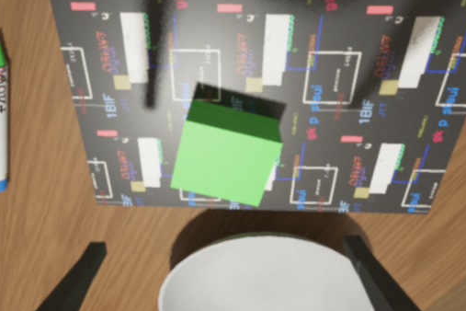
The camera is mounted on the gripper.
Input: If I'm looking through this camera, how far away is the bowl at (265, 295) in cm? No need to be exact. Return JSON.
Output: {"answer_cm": 33}
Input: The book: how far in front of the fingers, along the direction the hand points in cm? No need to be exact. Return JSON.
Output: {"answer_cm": 6}
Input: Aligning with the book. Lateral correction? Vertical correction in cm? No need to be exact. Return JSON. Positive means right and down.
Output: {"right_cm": 3, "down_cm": -8}
